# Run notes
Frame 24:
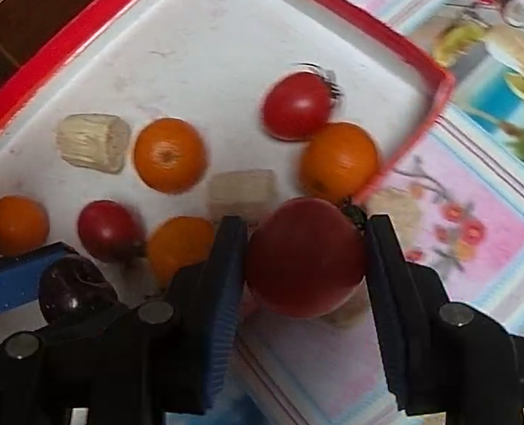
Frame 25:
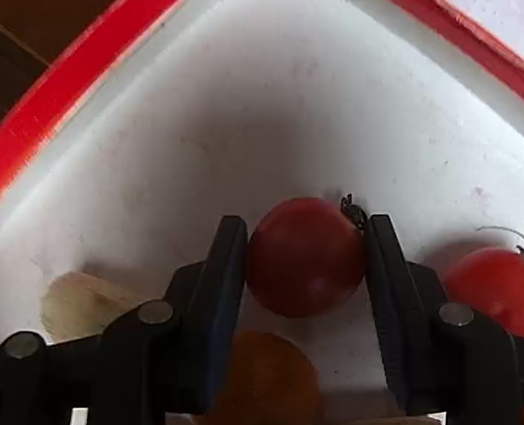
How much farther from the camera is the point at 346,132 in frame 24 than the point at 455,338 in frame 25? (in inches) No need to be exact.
4
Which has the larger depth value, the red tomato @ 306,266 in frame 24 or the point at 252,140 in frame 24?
point at 252,140 in frame 24
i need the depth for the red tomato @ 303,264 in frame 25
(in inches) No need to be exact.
4
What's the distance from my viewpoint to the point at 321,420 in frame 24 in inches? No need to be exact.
7
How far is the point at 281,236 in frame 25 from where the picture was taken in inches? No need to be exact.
4
